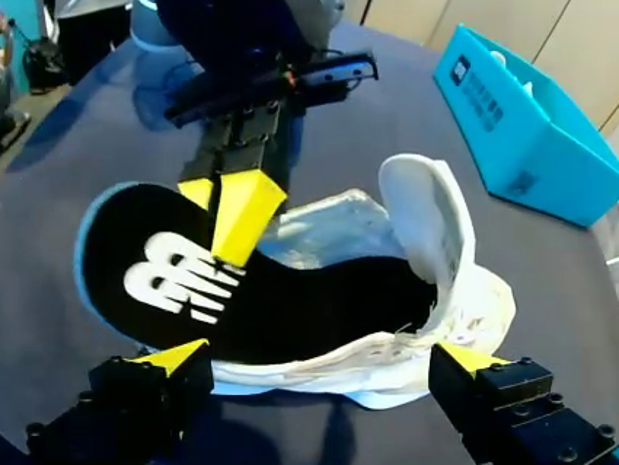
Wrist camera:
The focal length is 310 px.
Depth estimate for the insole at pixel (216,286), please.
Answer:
0.122m.
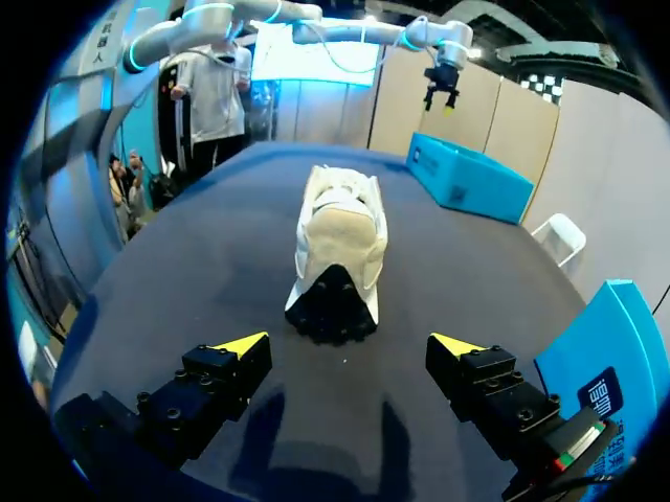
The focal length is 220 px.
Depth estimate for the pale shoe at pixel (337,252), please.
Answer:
0.156m.
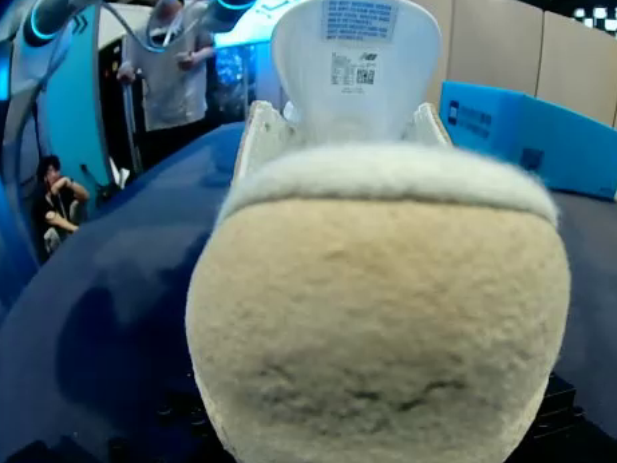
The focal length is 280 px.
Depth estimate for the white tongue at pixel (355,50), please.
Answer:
0.109m.
